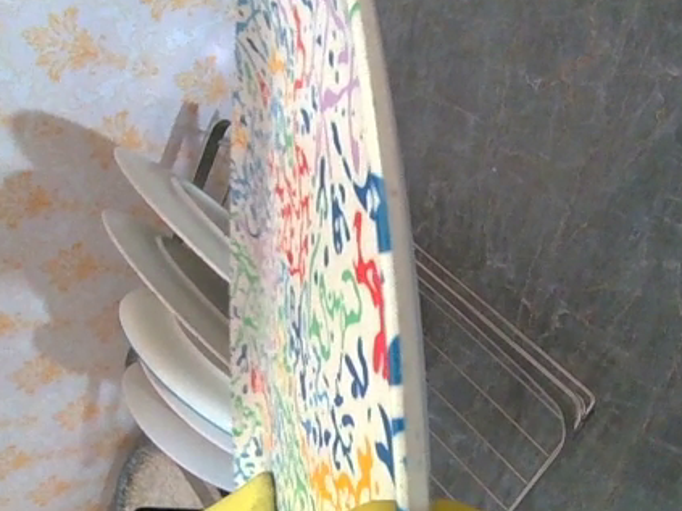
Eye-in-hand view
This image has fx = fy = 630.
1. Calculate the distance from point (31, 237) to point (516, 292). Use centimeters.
roughly 43.8 cm
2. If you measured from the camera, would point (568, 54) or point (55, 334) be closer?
point (568, 54)
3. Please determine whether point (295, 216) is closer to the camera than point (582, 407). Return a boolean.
true
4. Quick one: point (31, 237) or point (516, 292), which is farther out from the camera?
point (31, 237)
